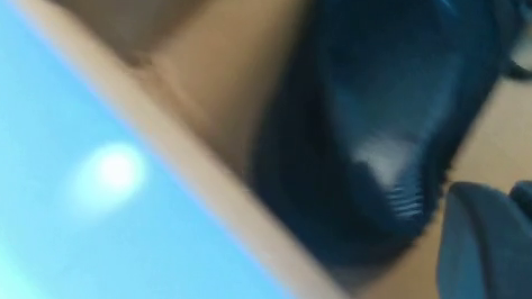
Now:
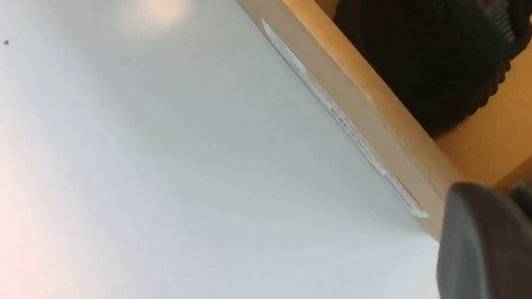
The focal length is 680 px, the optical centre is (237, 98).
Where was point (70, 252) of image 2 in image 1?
out of view
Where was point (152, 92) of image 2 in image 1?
[123, 246]
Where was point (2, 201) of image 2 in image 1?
out of view
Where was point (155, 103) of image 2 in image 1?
[128, 258]
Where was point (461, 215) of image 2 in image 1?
on the gripper
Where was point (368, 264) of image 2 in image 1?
out of view
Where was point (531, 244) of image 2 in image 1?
on the gripper
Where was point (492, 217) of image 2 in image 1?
on the gripper
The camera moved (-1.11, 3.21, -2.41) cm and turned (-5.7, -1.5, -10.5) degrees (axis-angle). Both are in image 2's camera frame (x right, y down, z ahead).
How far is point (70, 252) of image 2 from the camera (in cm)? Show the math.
Same point in image 1: out of view, so can't triangulate
Depth ≈ 36.2 cm
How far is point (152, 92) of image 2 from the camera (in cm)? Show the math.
Same point in image 1: (123, 246)
Lens distortion: small
With the camera's turn undone = (123, 246) rotated by (5.7, 1.5, 10.5) degrees = (124, 155)
Shift in y = 155 - 92 = 63 px
Pixels from centre = 155 - 98 = 57 px
Depth = (focal length * move down - pixels from centre * move ahead) / shift = (680 * 3.21 - 57 * (-2.41)) / 63 = (2182.8 - (-137.37)) / 63 = 2320.17 / 63 = 36.8 cm
